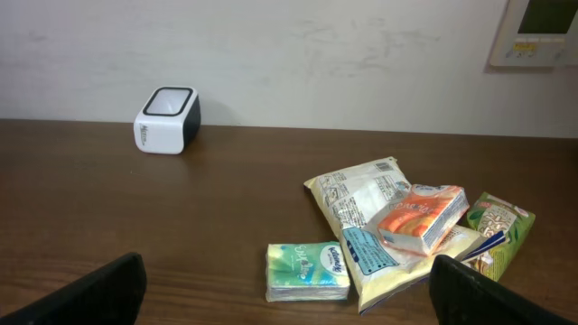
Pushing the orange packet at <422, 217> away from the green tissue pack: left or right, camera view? Right
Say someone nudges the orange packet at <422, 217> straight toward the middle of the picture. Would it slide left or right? Left
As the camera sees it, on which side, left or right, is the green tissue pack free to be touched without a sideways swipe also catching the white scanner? Right
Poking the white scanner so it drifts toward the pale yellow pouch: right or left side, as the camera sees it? Left
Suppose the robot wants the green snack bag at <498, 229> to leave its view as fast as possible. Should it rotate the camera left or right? Left
